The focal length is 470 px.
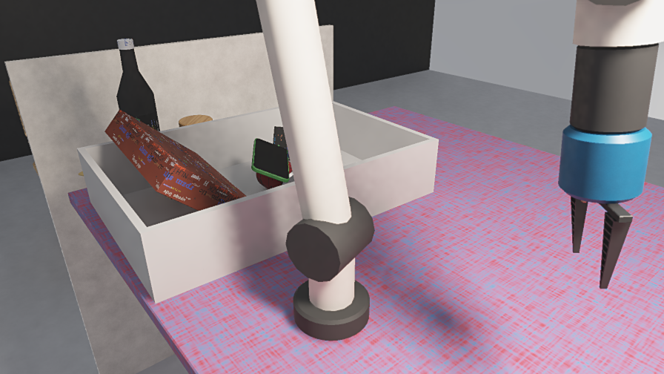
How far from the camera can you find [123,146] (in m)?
0.840

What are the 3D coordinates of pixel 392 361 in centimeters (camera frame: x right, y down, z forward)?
(7.6, 22.0, 59.6)

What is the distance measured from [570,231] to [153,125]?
87.5cm

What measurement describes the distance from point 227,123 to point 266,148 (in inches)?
6.72

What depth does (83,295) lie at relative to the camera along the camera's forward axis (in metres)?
1.483

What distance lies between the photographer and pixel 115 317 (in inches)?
62.21

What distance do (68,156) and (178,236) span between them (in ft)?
2.729

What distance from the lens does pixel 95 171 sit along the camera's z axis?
829 mm

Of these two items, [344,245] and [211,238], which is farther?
[211,238]

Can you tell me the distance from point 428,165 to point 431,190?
0.064 meters

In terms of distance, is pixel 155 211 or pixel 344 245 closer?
pixel 344 245

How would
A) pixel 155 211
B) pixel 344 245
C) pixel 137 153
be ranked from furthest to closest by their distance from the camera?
pixel 155 211
pixel 137 153
pixel 344 245

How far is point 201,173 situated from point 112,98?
0.715 metres

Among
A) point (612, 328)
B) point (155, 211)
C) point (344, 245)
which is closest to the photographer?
point (344, 245)

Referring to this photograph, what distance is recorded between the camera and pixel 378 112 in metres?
1.536

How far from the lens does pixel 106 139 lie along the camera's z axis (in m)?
1.367

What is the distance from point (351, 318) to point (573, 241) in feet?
0.934

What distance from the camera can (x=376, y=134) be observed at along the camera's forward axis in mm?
1101

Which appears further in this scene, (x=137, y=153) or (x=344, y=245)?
(x=137, y=153)

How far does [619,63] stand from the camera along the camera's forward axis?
35.5 centimetres

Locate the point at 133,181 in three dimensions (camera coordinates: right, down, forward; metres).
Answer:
(-0.424, -0.012, 1.010)

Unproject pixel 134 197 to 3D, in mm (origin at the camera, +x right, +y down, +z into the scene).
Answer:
(-415, 23, 995)

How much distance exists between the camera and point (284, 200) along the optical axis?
2.552 ft
